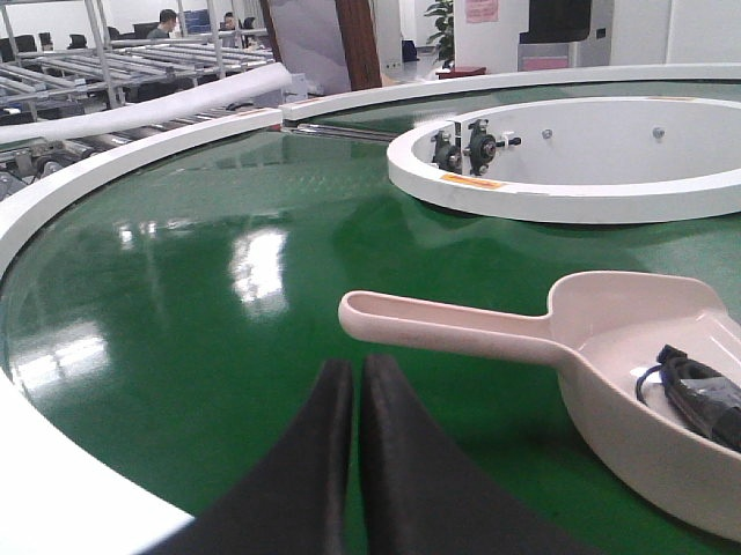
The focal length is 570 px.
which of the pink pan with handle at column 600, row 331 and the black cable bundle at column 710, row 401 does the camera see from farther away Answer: The pink pan with handle.
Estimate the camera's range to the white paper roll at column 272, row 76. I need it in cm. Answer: 185.3 centimetres.
